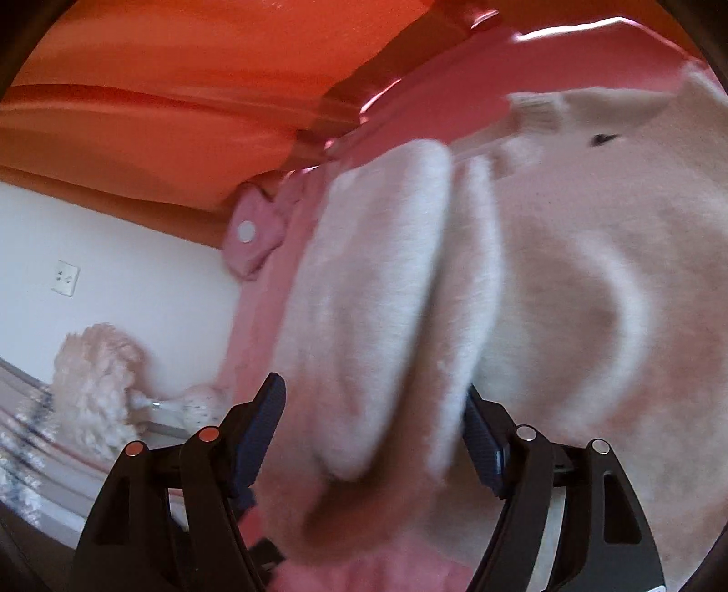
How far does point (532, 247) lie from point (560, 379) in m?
0.06

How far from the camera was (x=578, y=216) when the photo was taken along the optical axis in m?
0.10

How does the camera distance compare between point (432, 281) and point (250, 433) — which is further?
point (432, 281)

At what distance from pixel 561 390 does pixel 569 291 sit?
42 mm

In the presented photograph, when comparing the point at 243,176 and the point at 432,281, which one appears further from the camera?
the point at 243,176

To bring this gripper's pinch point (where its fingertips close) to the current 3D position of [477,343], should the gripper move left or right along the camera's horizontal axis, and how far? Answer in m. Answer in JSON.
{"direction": "right", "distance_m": 0.044}

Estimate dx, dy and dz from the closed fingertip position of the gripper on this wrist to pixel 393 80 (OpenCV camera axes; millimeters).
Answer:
(41, -354, 177)

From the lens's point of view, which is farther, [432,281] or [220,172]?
[220,172]

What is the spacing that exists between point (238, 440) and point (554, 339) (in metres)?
0.12

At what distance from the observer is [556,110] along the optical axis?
0.11 m

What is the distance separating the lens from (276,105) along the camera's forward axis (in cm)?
33.5

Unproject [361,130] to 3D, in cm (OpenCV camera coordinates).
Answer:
(-0.3, -26.9, 37.9)

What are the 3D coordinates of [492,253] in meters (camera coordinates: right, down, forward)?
(0.056, -0.021, 0.112)

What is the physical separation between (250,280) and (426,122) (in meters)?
0.54

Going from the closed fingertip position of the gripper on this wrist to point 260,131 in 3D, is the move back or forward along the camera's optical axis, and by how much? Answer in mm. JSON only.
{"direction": "forward", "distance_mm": 253}

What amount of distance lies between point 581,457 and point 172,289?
32.53 inches

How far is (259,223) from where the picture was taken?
0.56 meters

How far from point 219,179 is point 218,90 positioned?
8.11 inches

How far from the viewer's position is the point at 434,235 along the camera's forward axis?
0.400 ft

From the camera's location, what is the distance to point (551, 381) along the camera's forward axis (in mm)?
95

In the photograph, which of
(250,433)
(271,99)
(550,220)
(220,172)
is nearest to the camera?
(250,433)

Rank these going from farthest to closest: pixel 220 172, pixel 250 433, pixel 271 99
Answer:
pixel 220 172, pixel 271 99, pixel 250 433

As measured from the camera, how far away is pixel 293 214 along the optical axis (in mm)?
554

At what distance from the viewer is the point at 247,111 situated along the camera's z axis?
0.34 m

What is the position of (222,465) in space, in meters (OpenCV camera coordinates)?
(-0.041, 0.047, 0.064)

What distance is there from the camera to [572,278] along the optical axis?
0.314 ft

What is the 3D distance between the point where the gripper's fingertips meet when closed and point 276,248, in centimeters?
50.9
